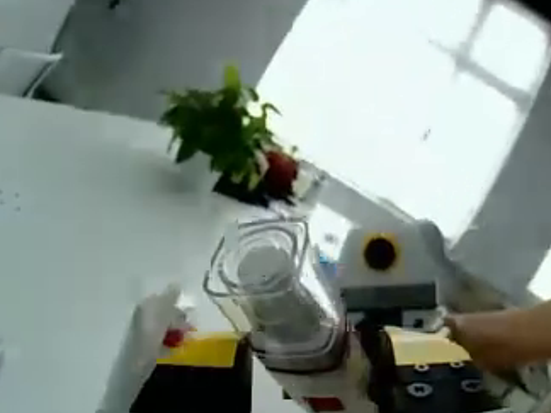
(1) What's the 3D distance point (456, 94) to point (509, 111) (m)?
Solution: approx 0.410 m
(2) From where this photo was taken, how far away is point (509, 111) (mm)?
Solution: Somewhere near 2043 mm.
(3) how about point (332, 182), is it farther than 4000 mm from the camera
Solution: no
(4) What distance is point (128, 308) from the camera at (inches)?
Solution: It's about 18.8 in away.
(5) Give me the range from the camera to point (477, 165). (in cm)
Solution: Estimated at 215.3 cm.
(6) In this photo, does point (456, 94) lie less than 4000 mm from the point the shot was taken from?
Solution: yes
